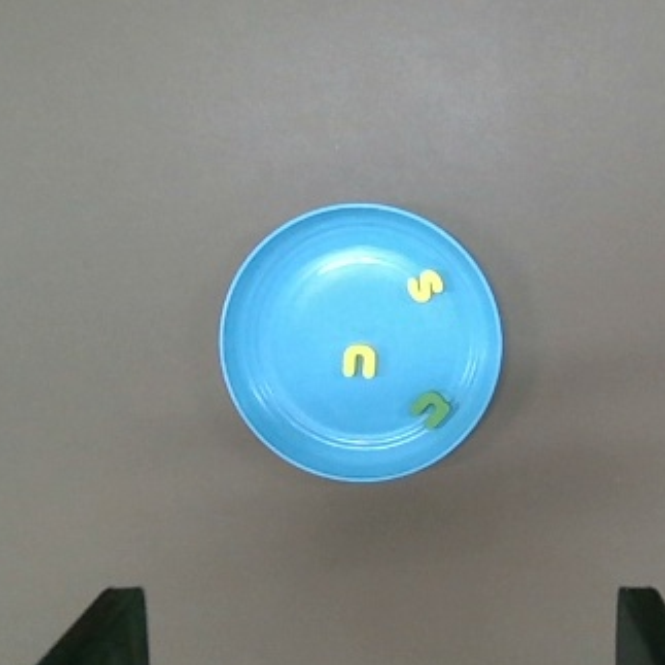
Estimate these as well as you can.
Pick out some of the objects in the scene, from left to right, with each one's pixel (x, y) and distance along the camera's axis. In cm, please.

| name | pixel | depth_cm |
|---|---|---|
| blue plate | [361, 342] | 57.9 |
| yellow letter | [363, 359] | 57.7 |
| yellow letter | [429, 283] | 57.0 |

